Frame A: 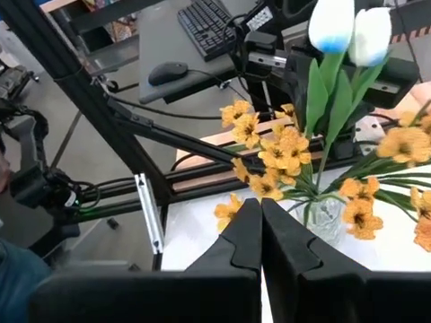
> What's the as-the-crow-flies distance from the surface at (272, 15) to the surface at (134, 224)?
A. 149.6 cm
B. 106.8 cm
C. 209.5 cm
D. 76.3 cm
A.
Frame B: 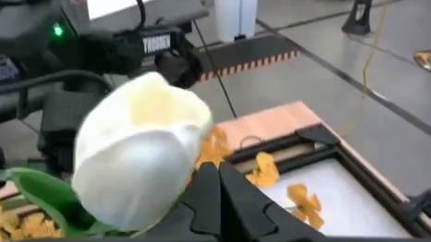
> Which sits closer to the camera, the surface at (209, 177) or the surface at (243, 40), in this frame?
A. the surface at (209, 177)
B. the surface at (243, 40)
A.
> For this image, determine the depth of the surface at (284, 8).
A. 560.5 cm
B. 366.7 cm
B.
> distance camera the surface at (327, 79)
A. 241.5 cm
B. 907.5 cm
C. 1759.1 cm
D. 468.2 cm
A.
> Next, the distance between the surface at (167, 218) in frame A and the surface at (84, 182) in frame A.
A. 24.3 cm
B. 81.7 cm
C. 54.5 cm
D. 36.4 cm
A.
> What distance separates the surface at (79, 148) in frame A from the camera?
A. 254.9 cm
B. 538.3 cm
A.
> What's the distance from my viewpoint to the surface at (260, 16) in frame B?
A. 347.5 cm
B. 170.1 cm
A.
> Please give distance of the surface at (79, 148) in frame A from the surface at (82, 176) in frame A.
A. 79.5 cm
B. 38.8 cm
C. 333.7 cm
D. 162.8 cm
B.
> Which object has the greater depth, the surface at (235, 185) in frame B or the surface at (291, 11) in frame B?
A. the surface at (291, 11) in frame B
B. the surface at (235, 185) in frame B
A.
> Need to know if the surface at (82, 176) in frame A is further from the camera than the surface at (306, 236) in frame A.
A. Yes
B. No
A.
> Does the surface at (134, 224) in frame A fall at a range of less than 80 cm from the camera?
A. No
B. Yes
A.
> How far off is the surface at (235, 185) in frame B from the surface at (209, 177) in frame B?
0.9 cm.
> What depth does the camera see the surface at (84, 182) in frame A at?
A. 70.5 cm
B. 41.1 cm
A.
